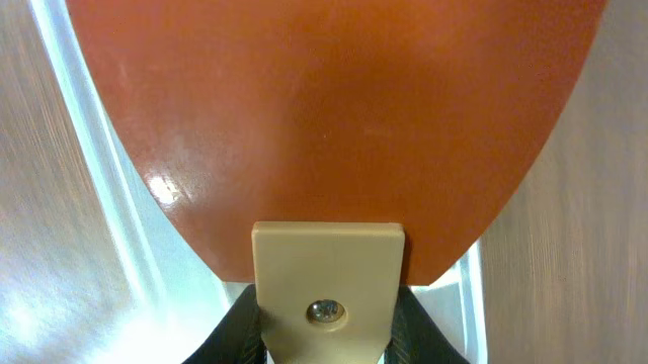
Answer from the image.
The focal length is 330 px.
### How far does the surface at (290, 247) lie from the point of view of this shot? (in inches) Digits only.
3.2

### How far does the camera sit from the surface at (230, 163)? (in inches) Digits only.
3.1

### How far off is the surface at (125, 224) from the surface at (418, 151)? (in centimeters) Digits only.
25.6

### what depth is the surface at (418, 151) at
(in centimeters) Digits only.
7.8

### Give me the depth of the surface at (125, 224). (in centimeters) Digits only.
25.8

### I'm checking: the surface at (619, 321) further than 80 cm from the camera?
No.

